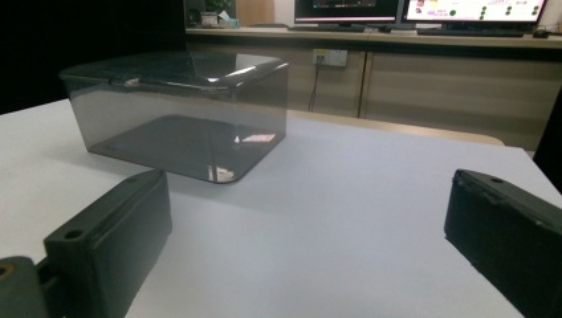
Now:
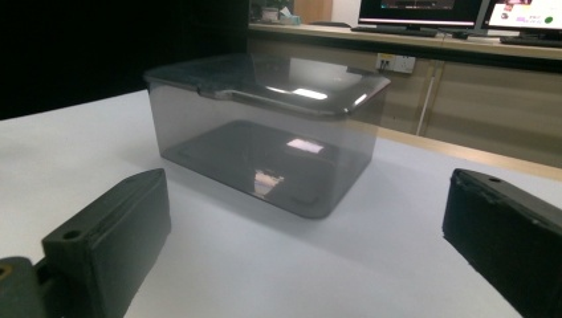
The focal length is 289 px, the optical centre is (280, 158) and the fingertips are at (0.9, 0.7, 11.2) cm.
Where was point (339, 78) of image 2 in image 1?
[243, 62]
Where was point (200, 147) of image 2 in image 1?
[128, 140]
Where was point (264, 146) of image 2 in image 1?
[186, 132]
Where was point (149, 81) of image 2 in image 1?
[64, 79]
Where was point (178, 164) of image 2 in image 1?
[105, 156]
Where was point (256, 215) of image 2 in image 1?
[176, 187]
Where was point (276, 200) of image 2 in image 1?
[194, 173]
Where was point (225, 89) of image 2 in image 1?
[133, 78]
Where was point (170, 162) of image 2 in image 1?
[97, 155]
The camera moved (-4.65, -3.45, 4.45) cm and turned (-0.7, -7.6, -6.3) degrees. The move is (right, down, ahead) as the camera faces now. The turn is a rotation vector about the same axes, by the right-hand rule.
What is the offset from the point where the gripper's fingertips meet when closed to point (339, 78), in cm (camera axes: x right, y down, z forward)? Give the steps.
In image 1: (243, 62)
Lens distortion: small
Without the rotation = (243, 62) rotated by (0.7, 7.6, 6.3) degrees = (292, 57)
Parallax in x = 292 − 339 = -47 px
Pixels from centre = 292 − 280 = 12 px
Depth = (focal length × move right − pixels from centre × move ahead) / parallax = (289 × (-4.65) − 12 × 4.45) / (-47) = (-1343.85 − 53.4) / (-47) = -1397.25 / (-47) = 29.7 cm
Right of the camera = (x − centre x) × depth / focal length = (339 − 280) × 29.7 / 289 = 6.1 cm
Down from the camera = (y − centre y) × depth / focal length = (78 − 158) × 29.7 / 289 = -8.2 cm
Offset = (right, down, depth) − fingertips = (6.1, -8.2, 29.7) − (0.9, 0.7, 11.2) = (5.2, -8.9, 18.5) cm
Between the fingers? no
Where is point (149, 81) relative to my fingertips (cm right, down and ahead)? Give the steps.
In image 1: (64, 79)
Lens distortion: small
Without the rotation = (64, 79) rotated by (0.7, 7.6, 6.3) degrees = (127, 62)
Parallax in x = 127 − 149 = -22 px
Pixels from centre = 127 − 280 = -153 px
Depth = (focal length × move right − pixels from centre × move ahead) / parallax = (289 × (-4.65) − (-153) × 4.45) / (-22) = (-1343.85 − (-680.85)) / (-22) = -663 / (-22) = 30.1 cm
Right of the camera = (x − centre x) × depth / focal length = (149 − 280) × 30.1 / 289 = -13.6 cm
Down from the camera = (y − centre y) × depth / focal length = (81 − 158) × 30.1 / 289 = -8.0 cm
Offset = (right, down, depth) − fingertips = (-13.6, -8.0, 30.1) − (0.9, 0.7, 11.2) = (-14.5, -8.7, 18.9) cm
Between the fingers? no
